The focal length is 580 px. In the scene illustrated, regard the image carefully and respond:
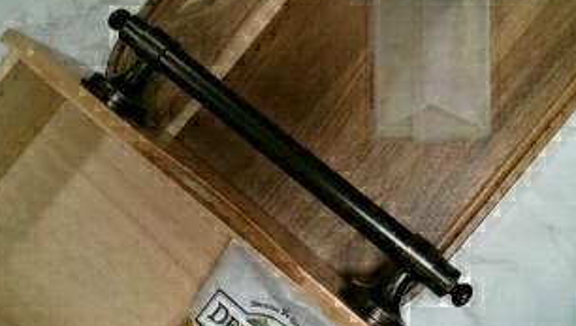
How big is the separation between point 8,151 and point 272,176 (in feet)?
0.673

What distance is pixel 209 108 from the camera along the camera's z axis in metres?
0.396

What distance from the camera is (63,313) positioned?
0.467m

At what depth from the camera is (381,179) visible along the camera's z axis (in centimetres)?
44.4

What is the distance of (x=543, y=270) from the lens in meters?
0.441

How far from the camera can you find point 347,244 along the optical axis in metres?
0.447

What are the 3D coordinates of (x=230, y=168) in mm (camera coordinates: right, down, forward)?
(-46, 4, 466)

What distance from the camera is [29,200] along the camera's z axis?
1.560ft

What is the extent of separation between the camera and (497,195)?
0.429m

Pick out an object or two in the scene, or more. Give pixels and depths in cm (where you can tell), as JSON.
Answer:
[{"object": "drawer", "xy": [12, 227], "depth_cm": 47.6}, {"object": "butter", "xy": [432, 48]}, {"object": "board", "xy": [558, 57], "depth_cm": 42.7}]

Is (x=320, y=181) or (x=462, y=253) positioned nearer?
(x=320, y=181)

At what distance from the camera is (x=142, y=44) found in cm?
40.1

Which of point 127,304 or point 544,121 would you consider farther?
point 127,304

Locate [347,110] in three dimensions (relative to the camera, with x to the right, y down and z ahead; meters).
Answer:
(0.046, -0.041, 0.451)

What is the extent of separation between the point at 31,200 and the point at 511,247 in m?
0.379

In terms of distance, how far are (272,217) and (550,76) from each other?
0.237m

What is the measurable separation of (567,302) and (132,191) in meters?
0.343

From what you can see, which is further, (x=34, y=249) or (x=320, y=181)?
(x=34, y=249)
